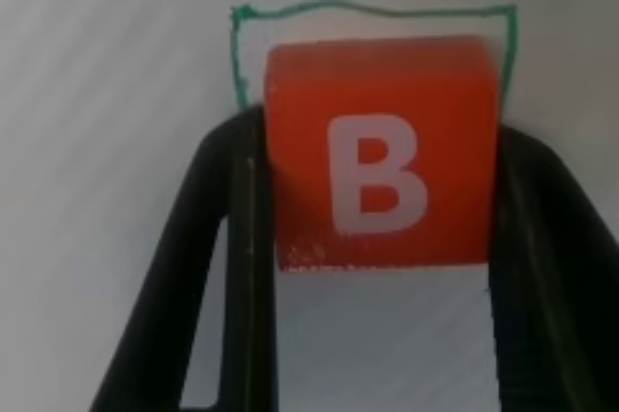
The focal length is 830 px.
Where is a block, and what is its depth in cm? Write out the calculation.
Pixel: (382, 106)
Edges: (379, 42), (388, 267)
Apparent span = √((388 − 379)² + (267 − 42)²) = 225 px
True span ≈ 3.1 cm
Depth = focal length × true span ÷ apparent span = 830 × 3.1 ÷ 225 = 11.4 cm
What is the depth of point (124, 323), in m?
0.139
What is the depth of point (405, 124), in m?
0.106
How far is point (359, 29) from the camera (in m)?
0.116
